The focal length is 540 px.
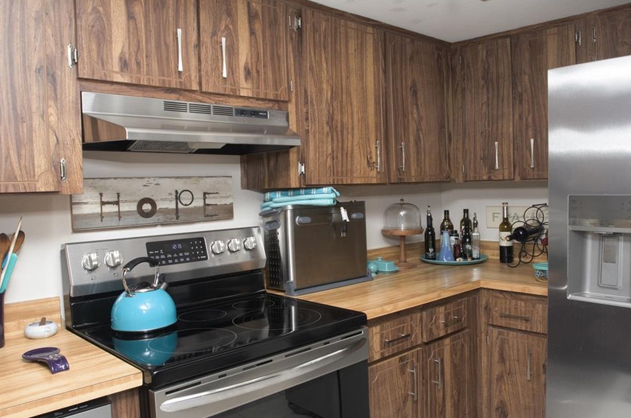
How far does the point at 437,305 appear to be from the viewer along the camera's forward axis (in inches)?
92.2

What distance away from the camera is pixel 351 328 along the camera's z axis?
1.93m

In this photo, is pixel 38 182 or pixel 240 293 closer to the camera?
pixel 38 182

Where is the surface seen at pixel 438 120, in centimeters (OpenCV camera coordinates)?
(72, -51, 309)

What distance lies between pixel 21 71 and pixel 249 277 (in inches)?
46.6

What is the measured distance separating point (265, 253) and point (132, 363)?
1.00 m

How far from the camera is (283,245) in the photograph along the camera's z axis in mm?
2332

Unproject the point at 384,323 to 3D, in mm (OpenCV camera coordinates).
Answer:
(278, 455, 2124)

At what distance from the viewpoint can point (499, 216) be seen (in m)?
3.21

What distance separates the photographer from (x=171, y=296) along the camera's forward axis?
2118 millimetres

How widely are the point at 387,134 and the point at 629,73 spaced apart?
3.93 feet

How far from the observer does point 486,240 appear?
327cm

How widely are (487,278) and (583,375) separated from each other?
0.68m

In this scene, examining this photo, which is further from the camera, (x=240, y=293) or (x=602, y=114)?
(x=240, y=293)

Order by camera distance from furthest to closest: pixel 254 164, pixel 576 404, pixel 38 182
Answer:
1. pixel 254 164
2. pixel 576 404
3. pixel 38 182

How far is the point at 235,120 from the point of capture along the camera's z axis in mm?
2043

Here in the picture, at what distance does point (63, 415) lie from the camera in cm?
133

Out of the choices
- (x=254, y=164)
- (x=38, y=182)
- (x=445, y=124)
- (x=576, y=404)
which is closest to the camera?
(x=38, y=182)

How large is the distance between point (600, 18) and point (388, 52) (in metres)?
1.03

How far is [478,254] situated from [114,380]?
90.2 inches

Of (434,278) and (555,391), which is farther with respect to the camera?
(434,278)

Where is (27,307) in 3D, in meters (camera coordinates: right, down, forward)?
(-0.99, 0.34, 1.90)

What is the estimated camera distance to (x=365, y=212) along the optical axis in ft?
8.82
